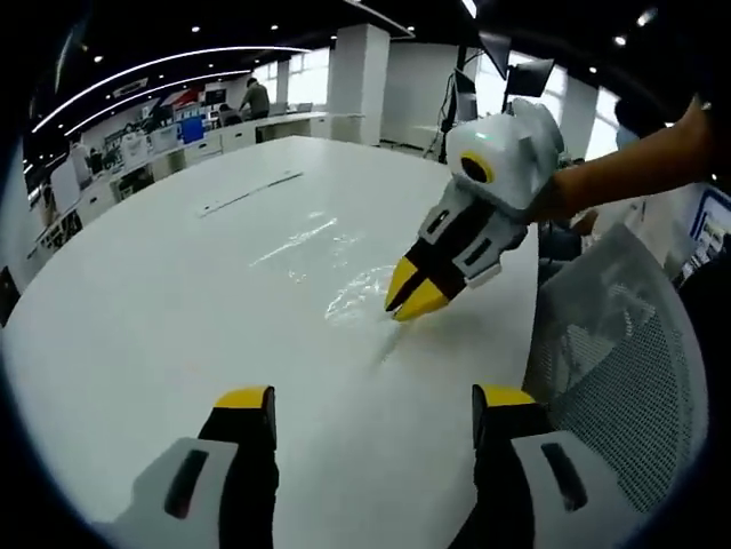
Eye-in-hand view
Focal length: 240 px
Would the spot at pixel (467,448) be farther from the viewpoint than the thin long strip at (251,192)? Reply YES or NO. NO
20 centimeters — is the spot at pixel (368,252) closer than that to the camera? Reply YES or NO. NO
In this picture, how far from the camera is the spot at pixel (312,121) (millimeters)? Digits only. 2486
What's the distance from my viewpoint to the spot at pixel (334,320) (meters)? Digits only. 0.241
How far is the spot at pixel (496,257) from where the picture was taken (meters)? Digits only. 0.165
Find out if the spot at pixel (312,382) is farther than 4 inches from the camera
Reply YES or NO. YES
